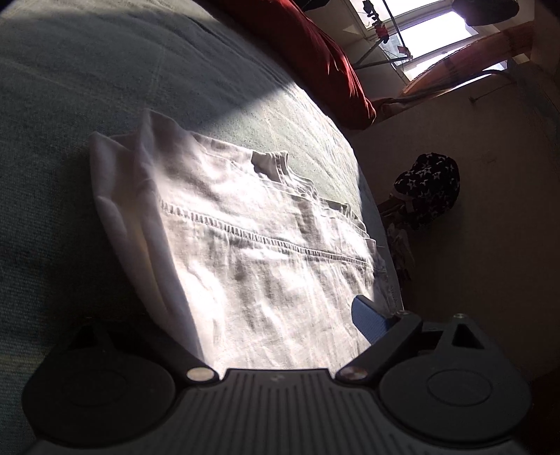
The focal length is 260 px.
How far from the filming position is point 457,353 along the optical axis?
59 mm

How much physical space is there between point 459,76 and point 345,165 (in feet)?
5.56

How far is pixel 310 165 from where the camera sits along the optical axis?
352mm

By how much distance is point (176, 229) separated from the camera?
12.8 cm

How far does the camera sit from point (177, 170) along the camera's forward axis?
141 millimetres

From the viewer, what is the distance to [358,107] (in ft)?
2.65

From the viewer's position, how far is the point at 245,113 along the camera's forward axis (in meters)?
0.26

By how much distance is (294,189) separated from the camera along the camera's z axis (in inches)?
10.21

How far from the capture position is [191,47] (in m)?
0.23

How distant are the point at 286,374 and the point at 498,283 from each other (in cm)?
167.8

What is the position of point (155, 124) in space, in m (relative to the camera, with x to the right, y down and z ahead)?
(-0.072, -0.067, 0.133)

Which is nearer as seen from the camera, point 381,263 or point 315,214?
point 315,214

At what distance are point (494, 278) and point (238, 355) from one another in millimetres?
1642

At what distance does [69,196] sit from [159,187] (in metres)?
0.05

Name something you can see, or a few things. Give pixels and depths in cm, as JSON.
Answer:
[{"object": "partly folded white cotton shirt", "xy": [266, 252], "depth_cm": 18.6}]

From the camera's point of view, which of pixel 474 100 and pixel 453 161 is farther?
pixel 474 100

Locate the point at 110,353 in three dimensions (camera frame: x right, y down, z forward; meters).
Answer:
(-0.050, 0.035, 0.061)

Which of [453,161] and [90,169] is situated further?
[453,161]
